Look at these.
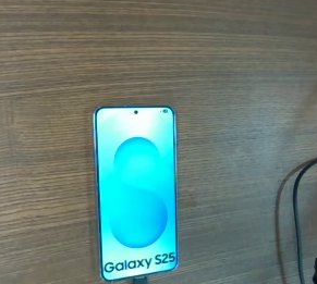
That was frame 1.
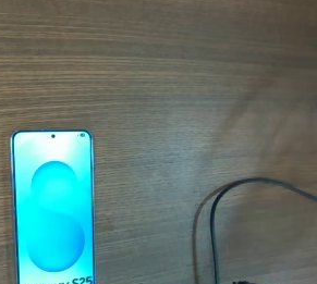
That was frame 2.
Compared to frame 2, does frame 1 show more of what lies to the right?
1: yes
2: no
2

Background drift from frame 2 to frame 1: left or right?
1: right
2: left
1

